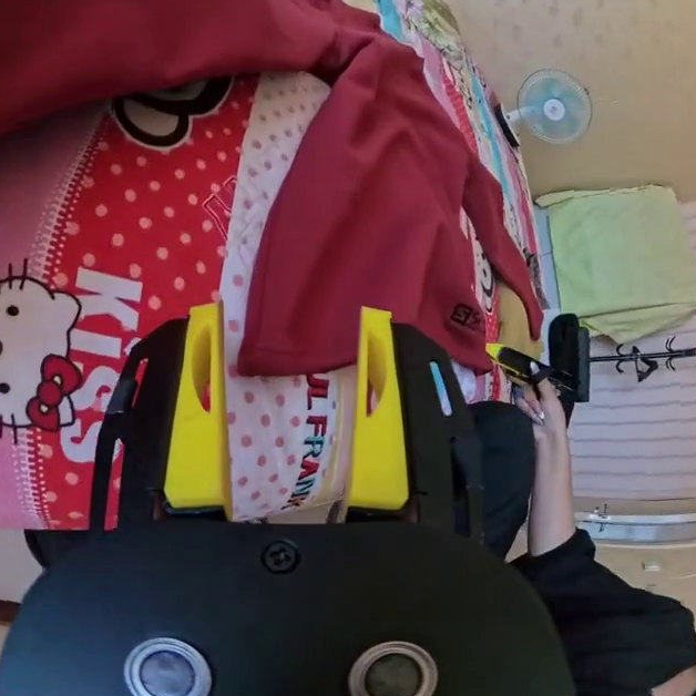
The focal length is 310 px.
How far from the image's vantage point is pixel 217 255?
0.20m

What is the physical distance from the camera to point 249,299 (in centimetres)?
21.0

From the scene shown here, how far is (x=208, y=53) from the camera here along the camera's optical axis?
14.3 centimetres

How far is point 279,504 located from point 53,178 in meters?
0.30

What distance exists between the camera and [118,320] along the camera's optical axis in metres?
0.14

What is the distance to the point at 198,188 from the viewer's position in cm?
18.5

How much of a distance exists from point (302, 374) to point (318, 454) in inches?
3.11

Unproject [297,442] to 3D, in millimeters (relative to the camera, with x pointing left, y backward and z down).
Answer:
(39, -245, 77)

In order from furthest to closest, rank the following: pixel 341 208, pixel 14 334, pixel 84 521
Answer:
pixel 341 208, pixel 84 521, pixel 14 334

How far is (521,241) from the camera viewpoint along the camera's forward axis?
1031 mm

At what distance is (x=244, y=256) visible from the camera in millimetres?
211

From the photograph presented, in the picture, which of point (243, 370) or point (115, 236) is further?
point (243, 370)

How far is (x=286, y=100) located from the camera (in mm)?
248

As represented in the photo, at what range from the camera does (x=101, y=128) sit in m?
0.13

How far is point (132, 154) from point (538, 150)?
237.3 centimetres

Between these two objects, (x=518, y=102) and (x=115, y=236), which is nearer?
(x=115, y=236)

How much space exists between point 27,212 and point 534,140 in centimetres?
237.9

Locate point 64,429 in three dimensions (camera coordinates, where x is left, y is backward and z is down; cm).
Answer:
(14.9, -12.2, 5.0)

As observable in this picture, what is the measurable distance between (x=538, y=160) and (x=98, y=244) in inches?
98.24

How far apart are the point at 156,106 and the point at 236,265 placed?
144 millimetres

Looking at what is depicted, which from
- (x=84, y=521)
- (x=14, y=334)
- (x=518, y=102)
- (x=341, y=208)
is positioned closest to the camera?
(x=14, y=334)

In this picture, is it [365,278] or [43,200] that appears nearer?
[43,200]

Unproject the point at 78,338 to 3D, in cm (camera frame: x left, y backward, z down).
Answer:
(14.3, -12.7, -0.1)
